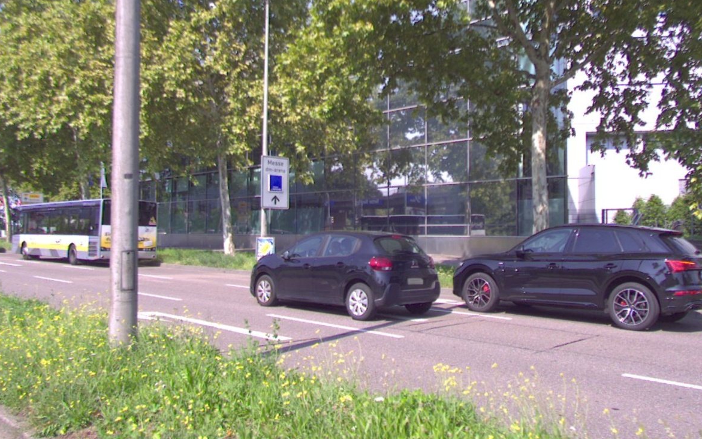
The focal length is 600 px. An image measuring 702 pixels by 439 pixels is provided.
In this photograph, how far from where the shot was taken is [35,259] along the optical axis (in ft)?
97.0

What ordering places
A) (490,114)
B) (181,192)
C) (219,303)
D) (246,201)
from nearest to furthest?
1. (219,303)
2. (490,114)
3. (246,201)
4. (181,192)

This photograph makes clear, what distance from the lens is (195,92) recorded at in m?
26.9

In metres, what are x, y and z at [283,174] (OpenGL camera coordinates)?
(-2.54, 1.67, -22.84)

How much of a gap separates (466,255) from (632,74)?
1009 centimetres

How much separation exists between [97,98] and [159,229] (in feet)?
20.1

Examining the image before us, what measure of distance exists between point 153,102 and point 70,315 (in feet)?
48.8

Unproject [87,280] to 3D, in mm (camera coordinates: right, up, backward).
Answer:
(-8130, -1829, -18909)

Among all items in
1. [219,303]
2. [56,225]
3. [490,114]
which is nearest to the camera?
[219,303]

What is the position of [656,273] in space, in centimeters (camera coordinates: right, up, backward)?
(467, -79, -893)

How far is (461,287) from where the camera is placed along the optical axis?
890cm

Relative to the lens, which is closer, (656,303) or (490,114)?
(656,303)

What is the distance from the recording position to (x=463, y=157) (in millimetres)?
38707

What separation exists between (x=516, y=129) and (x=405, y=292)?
1170 cm

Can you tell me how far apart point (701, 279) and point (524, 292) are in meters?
2.89

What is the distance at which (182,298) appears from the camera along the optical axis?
13.1 meters

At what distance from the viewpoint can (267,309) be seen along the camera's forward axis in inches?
447

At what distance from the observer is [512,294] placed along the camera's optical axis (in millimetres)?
10620

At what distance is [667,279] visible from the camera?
902cm

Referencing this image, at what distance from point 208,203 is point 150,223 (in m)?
19.1

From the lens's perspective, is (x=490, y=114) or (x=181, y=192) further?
(x=181, y=192)

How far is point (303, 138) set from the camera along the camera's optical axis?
2408 cm

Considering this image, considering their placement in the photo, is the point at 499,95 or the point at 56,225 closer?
the point at 499,95
